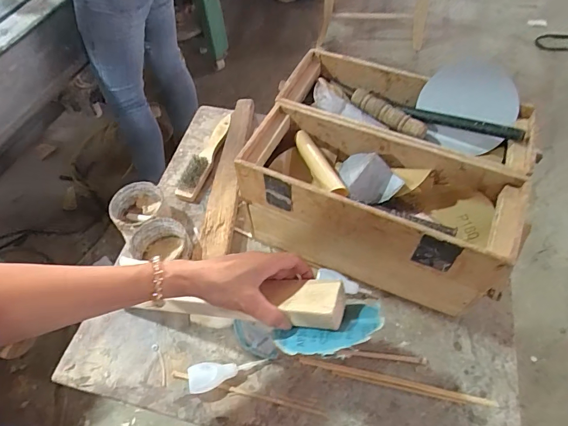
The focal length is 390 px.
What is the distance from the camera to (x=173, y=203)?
2.120 ft

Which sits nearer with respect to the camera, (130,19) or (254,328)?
(254,328)

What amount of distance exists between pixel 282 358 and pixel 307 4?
223.6cm

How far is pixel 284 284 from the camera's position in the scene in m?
0.45

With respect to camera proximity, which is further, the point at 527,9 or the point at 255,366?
the point at 527,9

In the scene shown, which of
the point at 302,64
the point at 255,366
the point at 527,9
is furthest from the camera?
the point at 527,9

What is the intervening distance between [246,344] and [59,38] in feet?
3.20

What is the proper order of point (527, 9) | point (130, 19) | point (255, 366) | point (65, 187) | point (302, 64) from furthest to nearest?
1. point (527, 9)
2. point (65, 187)
3. point (130, 19)
4. point (302, 64)
5. point (255, 366)

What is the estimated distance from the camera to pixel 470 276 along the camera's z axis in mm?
422

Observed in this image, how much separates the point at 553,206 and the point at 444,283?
4.148 ft

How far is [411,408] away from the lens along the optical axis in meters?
0.47

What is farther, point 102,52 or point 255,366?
point 102,52

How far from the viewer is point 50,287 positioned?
338mm

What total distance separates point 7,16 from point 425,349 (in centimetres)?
112.7

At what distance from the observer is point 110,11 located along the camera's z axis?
3.040 ft

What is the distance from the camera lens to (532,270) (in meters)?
1.26

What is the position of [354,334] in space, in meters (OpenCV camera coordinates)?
(0.070, 0.121, 0.387)

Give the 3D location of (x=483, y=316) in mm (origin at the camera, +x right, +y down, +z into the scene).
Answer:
(269, 139, 527)

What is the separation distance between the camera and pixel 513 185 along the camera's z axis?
1.442 feet

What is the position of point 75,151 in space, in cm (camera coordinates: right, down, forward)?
(-81.6, -24.0, 153.0)

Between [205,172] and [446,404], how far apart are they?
48.3 centimetres

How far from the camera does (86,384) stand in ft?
1.61

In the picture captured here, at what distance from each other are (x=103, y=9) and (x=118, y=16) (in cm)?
3.5
